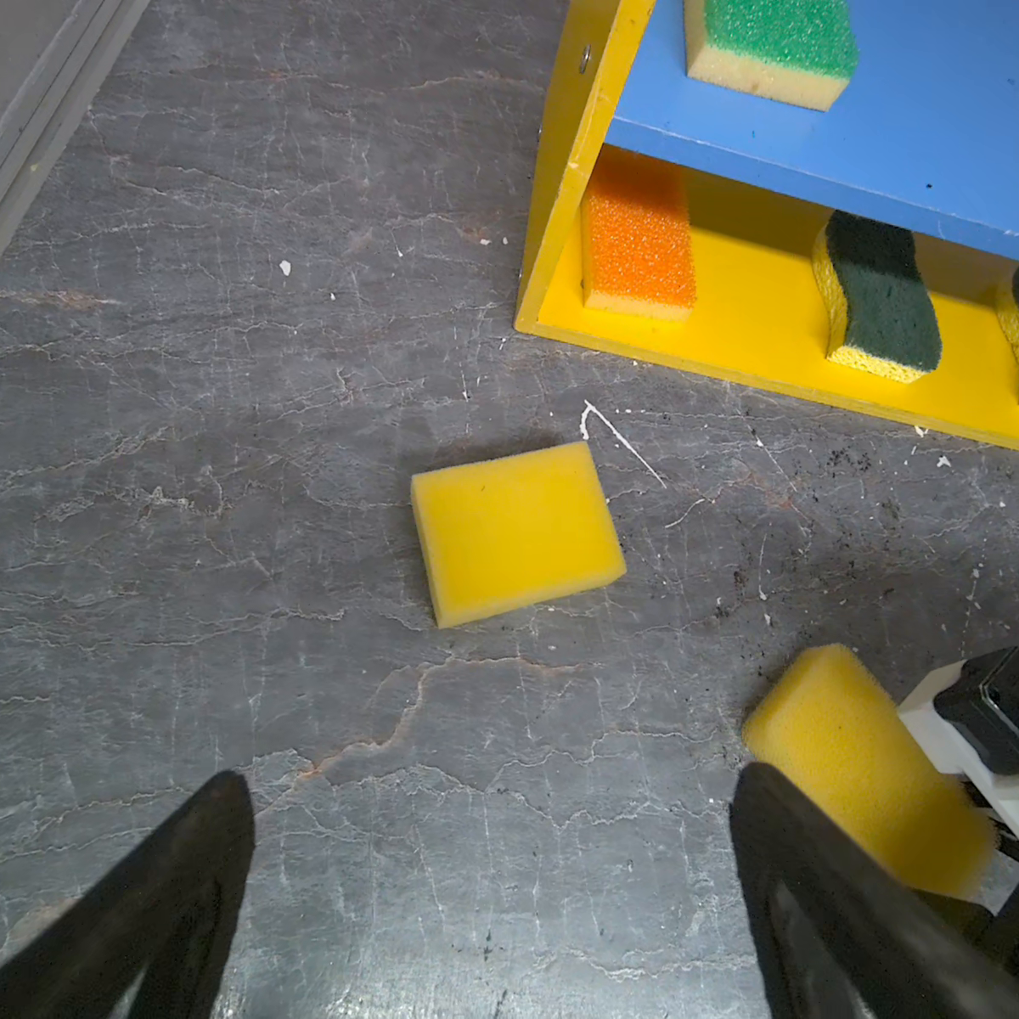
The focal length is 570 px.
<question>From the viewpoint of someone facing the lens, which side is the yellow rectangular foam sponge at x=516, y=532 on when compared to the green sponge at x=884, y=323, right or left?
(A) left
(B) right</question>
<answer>B</answer>
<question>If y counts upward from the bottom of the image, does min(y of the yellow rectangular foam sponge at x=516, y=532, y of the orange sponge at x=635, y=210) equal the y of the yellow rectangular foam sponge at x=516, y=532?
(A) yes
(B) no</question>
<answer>A</answer>
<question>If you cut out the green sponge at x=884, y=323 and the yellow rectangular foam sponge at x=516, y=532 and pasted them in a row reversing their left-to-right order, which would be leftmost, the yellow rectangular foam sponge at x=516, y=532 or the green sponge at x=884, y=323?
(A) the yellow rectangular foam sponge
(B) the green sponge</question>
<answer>B</answer>
